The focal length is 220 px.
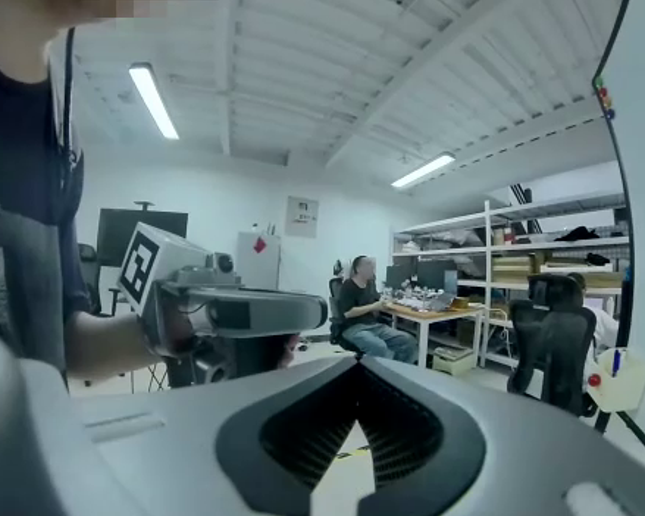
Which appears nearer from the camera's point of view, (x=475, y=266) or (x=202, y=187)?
(x=202, y=187)

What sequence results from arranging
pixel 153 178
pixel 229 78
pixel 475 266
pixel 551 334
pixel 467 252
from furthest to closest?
pixel 475 266 → pixel 153 178 → pixel 467 252 → pixel 229 78 → pixel 551 334

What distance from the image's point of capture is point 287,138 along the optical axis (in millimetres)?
2743

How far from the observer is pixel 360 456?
3.371ft

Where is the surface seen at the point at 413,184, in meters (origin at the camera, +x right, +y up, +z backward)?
(1.567, 1.293, -3.580)

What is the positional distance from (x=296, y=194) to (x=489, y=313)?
9.107 ft

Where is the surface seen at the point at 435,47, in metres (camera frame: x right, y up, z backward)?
(0.711, 1.434, -1.044)

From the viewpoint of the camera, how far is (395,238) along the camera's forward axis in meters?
3.561

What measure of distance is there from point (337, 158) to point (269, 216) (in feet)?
3.846

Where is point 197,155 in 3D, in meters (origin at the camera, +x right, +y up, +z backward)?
(-1.735, 1.373, -2.769)

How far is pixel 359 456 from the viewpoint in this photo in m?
1.030

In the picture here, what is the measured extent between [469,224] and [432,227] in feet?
1.667

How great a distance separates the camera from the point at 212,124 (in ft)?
7.955

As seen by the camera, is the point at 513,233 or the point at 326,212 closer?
the point at 513,233

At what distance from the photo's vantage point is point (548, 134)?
1.547 meters

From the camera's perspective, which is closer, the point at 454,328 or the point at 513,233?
the point at 513,233

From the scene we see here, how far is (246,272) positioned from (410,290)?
193.3 centimetres

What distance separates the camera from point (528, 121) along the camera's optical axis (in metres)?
1.510

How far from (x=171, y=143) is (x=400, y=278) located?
12.153ft

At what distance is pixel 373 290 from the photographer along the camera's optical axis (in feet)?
7.194

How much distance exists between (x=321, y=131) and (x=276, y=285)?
1.947 metres

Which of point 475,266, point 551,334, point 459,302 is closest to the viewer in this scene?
point 551,334

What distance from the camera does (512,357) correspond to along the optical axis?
1679mm
